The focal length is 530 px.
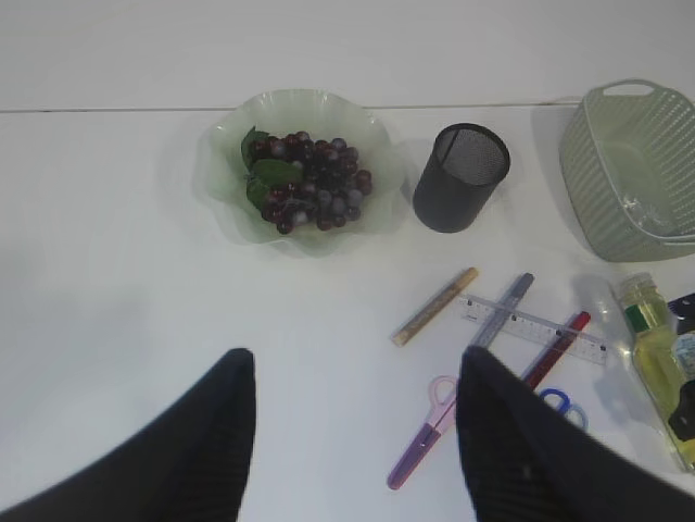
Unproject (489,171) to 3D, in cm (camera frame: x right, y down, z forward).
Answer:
(15.7, -8.0, 59.5)

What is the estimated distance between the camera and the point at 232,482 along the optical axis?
0.330ft

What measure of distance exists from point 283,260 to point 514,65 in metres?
0.451

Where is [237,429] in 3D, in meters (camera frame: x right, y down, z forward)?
(-0.021, 0.035, 0.103)

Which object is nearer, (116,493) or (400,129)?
(116,493)

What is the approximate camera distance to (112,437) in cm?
48.9

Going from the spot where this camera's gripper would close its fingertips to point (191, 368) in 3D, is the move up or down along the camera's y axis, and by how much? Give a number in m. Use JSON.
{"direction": "down", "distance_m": 0.091}

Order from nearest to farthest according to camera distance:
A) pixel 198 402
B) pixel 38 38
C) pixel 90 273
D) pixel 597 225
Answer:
pixel 198 402 < pixel 90 273 < pixel 597 225 < pixel 38 38

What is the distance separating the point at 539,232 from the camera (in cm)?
64.9

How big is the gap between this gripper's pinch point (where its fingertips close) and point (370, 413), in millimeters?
429

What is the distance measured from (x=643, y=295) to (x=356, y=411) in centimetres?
33.4

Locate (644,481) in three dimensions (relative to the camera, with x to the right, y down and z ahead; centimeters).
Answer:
(3.9, 3.1, 7.1)

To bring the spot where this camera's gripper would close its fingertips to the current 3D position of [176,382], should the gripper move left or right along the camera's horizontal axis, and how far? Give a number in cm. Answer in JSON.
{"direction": "left", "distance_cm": 16.8}

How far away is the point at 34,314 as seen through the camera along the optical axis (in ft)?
1.738

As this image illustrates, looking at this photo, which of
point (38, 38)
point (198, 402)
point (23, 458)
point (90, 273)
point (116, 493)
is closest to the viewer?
point (116, 493)

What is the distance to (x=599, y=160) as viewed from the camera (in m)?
0.596

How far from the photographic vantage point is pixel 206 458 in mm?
84

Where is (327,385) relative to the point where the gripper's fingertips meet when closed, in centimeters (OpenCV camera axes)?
(-2.3, 11.1, 41.4)

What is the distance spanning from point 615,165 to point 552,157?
0.084 m

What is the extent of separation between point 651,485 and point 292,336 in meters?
0.496

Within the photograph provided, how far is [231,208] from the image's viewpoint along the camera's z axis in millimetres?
559

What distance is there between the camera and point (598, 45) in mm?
814

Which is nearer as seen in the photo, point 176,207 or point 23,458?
point 23,458

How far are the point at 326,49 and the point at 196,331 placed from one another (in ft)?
1.395

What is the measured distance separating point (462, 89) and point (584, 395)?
41.9 centimetres

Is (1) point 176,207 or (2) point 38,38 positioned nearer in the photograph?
(1) point 176,207

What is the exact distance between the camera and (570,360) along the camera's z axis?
1.901 feet
